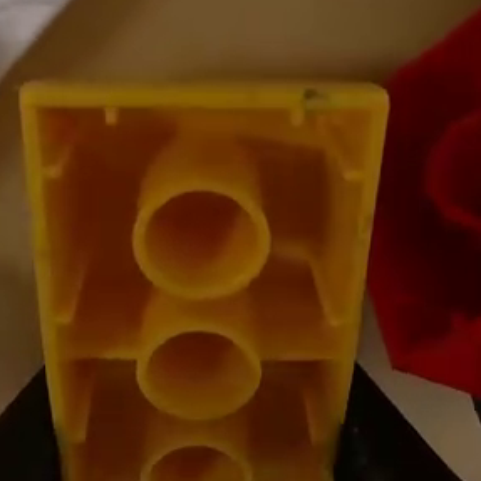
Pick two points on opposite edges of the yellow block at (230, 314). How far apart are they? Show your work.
Actual size ≈ 3.3 cm
Opposite edges: (41, 314), (359, 314)
Size in the image = 359 − 41 = 318 px
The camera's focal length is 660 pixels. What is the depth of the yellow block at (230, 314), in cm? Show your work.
Depth = focal length × actual size / size in the image = 660 × 3.3 / 318 = 6.8 cm
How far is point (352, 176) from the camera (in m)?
0.063
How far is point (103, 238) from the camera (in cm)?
7.4
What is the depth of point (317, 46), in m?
0.083
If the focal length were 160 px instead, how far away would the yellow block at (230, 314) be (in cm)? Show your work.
Depth = focal length × actual size / size in the image = 160 × 3.3 / 318 = 1.7 cm
